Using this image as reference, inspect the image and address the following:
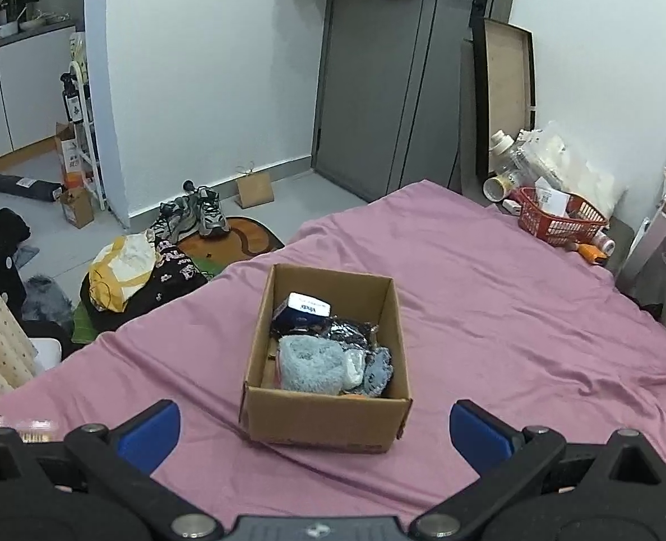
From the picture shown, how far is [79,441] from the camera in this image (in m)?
0.07

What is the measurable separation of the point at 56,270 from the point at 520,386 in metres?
1.40

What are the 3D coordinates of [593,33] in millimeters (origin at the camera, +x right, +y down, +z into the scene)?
(729, -676, 854)

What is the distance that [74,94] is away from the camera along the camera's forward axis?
1.23 meters

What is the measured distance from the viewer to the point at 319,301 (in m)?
0.48

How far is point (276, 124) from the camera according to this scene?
164.7cm

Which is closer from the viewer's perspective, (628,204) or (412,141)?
(628,204)

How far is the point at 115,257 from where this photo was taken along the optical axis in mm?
1087

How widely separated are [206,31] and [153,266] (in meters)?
0.81

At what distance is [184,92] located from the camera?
127.6 centimetres

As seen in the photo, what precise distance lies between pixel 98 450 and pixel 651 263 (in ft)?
4.32

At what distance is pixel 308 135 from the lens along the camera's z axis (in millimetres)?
1810

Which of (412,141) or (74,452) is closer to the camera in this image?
(74,452)

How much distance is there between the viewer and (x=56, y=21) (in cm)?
161.5

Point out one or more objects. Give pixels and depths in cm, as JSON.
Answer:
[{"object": "pink bedsheet", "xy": [516, 334], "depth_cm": 56.2}, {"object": "cardboard box", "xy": [323, 424], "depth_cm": 36.8}, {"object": "dark patterned cloth", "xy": [349, 331], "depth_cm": 49.2}, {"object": "red basket", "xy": [559, 216], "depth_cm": 75.3}]

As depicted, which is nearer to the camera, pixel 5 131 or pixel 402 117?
pixel 402 117

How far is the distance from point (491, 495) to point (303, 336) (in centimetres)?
39.4

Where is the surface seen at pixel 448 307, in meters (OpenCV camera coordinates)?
(0.171, 0.053, 0.598)
